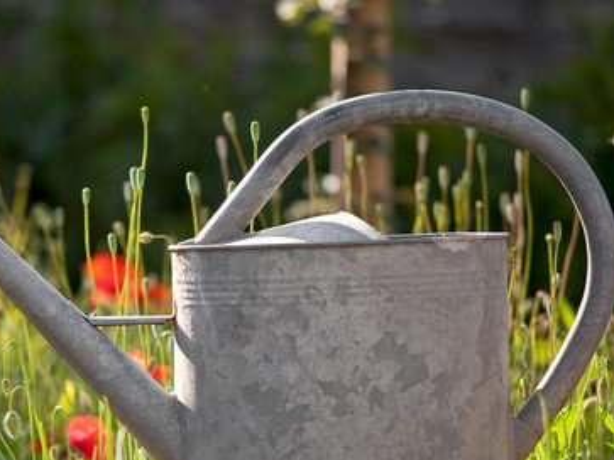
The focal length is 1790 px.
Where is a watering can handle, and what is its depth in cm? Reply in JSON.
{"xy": [498, 127], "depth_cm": 145.4}
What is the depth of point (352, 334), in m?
1.432
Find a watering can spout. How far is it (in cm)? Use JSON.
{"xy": [88, 352], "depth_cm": 148.4}
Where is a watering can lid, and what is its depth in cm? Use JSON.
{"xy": [315, 232], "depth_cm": 144.3}
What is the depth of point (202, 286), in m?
1.460
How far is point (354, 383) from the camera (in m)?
1.436
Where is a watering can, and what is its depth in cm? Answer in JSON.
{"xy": [340, 349], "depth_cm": 143.4}
